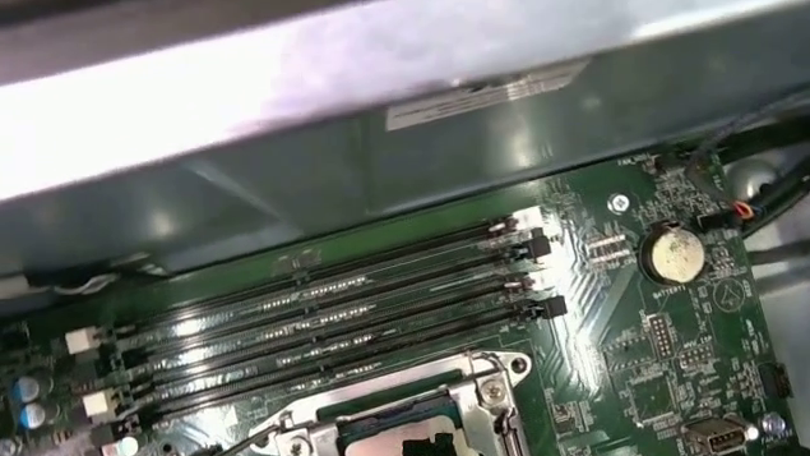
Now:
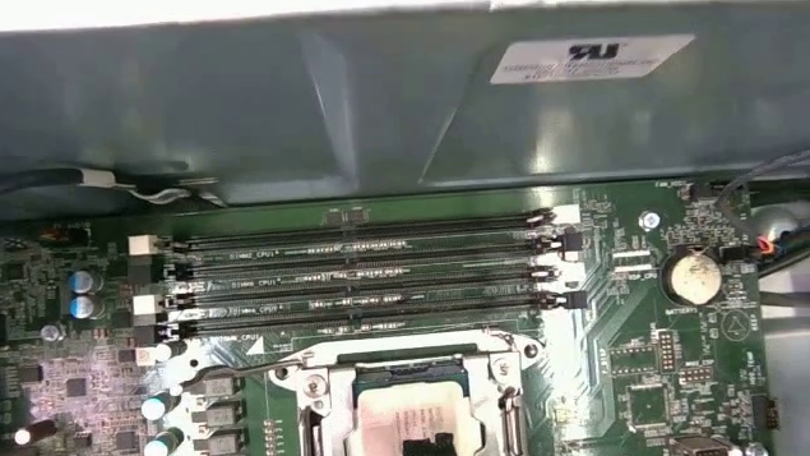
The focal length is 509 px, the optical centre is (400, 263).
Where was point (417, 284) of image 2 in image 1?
[386, 319]
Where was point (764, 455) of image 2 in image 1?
[782, 425]
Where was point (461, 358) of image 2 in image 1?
[446, 388]
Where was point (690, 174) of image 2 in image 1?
[654, 145]
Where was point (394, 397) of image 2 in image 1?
[384, 444]
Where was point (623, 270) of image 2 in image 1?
[600, 260]
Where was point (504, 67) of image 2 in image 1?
[395, 115]
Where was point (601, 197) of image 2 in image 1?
[563, 188]
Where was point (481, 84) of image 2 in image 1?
[378, 135]
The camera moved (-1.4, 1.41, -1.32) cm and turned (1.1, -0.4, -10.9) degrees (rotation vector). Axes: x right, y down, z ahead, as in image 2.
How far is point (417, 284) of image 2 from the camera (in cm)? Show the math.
Same point in image 1: (386, 319)
Lens distortion: small
With the camera's turn undone = (386, 319) rotated by (-1.1, 0.4, 10.9) degrees = (378, 326)
Parallax in y = 326 - 284 = 42 px
Pixels from centre = 326 - 263 = 63 px
Depth = (focal length × move down - pixels from centre × move ahead) / parallax = (509 × 1.41 - 63 × (-1.32)) / 42 = (717.69 - (-83.16)) / 42 = 800.85 / 42 = 19.1 cm
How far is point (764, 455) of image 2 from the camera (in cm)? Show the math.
Same point in image 1: (782, 425)
Lens distortion: small
With the camera's turn undone = (782, 425) rotated by (-1.1, 0.4, 10.9) degrees = (752, 507)
Parallax in y = 507 - 455 = 52 px
Pixels from centre = 507 - 263 = 244 px
Depth = (focal length × move down - pixels from centre × move ahead) / parallax = (509 × 1.41 - 244 × (-1.32)) / 52 = (717.69 - (-322.08)) / 52 = 1039.77 / 52 = 20.0 cm
